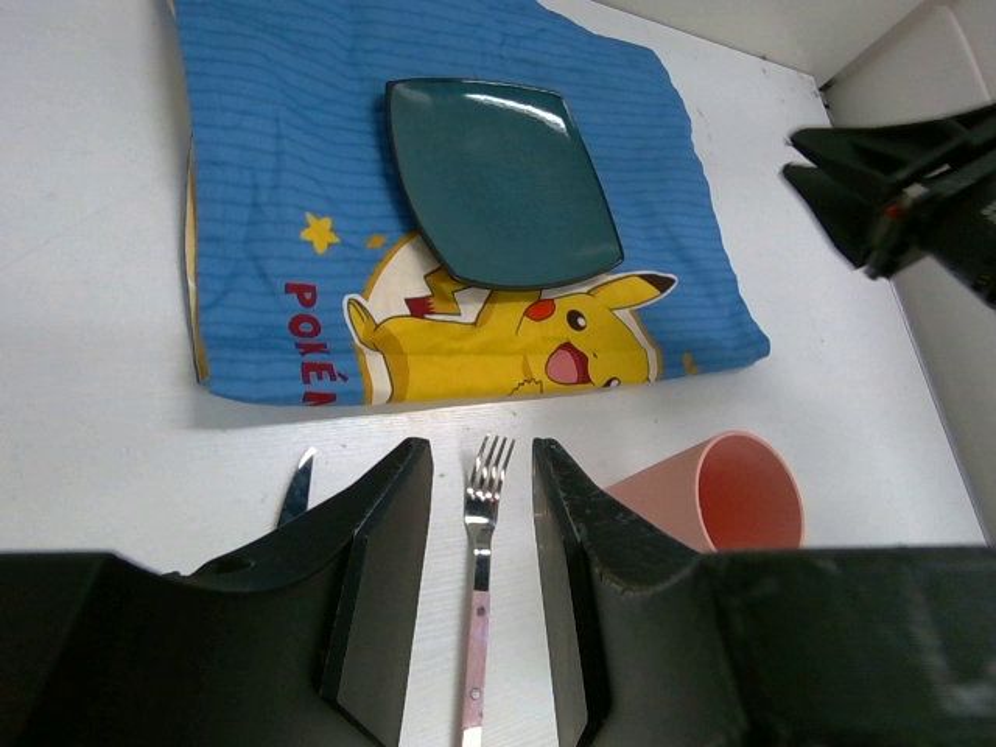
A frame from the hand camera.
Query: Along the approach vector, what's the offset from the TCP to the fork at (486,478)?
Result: 12.8 centimeters.
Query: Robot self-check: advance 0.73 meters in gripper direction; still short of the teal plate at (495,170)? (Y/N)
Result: N.
